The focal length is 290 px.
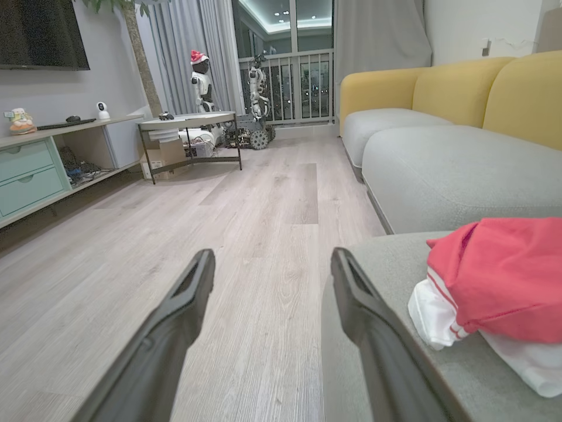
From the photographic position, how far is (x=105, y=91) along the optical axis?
95.54 inches

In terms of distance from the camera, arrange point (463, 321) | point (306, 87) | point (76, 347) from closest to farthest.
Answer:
point (463, 321) < point (76, 347) < point (306, 87)

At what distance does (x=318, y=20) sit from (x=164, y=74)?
191.4cm

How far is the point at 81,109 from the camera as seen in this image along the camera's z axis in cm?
217.8

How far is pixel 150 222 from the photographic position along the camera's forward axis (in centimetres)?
157.6

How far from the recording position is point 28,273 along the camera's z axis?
1192 millimetres

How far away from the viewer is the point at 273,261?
1130 mm

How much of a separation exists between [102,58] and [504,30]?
2942 millimetres

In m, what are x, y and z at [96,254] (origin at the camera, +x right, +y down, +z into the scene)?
(-0.839, 0.198, 1.300)

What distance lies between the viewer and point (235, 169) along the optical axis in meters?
2.48

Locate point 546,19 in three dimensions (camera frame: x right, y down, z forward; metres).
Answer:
(1.326, -0.956, 1.438)

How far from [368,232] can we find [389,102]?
1.81 metres

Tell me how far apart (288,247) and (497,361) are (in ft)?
3.12

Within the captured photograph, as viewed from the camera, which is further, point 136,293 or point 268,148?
point 268,148

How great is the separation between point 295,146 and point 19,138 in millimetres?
2311

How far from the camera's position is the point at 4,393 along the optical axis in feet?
2.20

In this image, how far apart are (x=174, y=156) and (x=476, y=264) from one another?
2.41 m

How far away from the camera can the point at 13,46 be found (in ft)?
5.24

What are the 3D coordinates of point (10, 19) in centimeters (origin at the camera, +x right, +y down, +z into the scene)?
(-157.3, -111.7, 157.8)

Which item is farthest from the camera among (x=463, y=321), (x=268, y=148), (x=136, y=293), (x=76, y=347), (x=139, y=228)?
(x=268, y=148)

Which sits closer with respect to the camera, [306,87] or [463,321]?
[463,321]

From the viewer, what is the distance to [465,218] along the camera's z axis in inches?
26.01

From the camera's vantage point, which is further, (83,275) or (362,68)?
(362,68)
